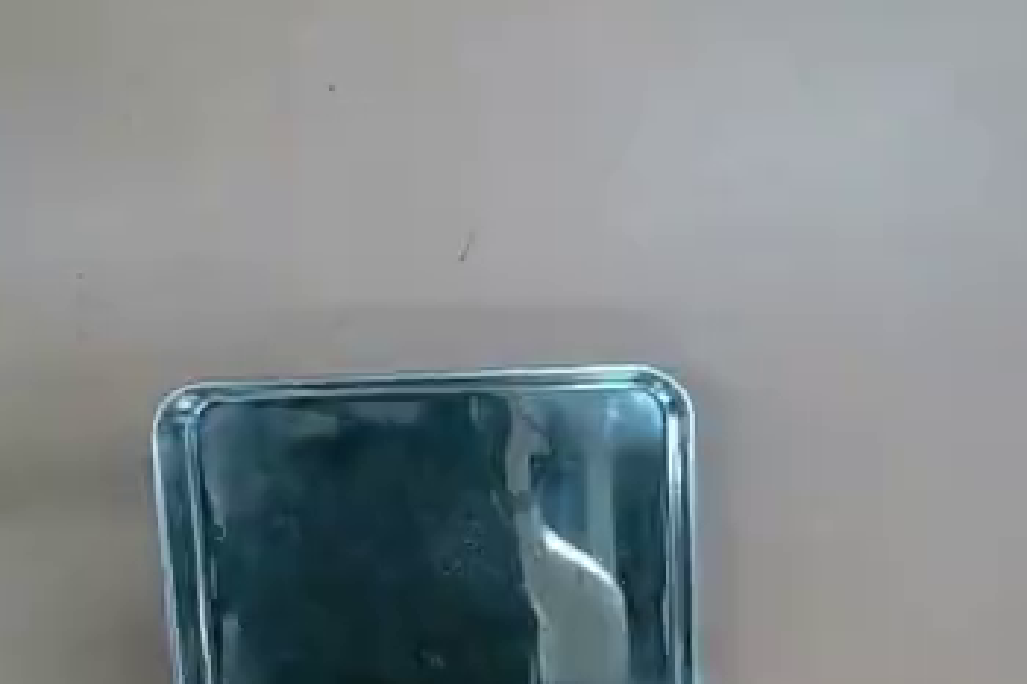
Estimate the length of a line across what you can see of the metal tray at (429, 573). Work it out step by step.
True size: about 26.7 cm
Edges: (165, 577), (690, 565)
Apparent size = sqrt((690 - 165)^2 + (577 - 565)^2) = 525 px
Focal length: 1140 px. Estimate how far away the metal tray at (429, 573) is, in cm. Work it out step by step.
Depth = focal length * true size / apparent size = 1140 * 26.7 / 525 = 58.0 cm
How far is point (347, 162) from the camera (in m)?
0.553
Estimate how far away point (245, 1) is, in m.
0.543
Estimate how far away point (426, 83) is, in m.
0.547
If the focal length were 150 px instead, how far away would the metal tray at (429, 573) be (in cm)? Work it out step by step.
Depth = focal length * true size / apparent size = 150 * 26.7 / 525 = 7.6 cm
